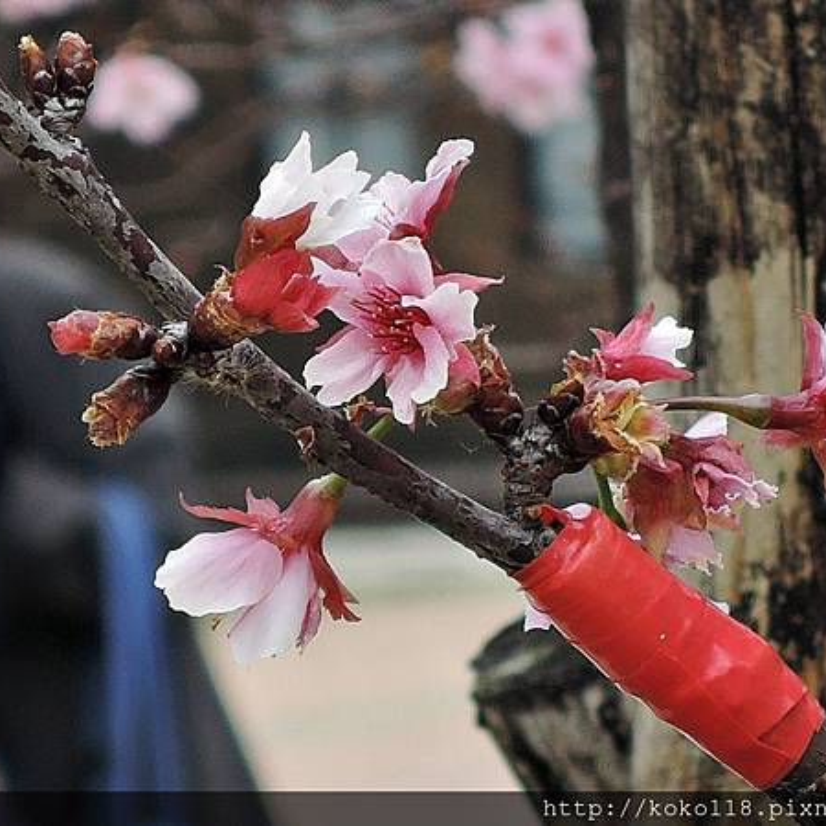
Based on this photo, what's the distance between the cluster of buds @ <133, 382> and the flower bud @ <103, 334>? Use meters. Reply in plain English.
0.008m
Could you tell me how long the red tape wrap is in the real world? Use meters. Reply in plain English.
I'd say 0.048m.
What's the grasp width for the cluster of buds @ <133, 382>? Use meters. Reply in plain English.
About 0.017m across.
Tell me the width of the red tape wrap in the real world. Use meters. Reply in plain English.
About 0.018m.
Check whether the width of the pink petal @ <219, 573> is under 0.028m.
Yes
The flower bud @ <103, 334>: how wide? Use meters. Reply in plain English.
It's about 0.006m across.
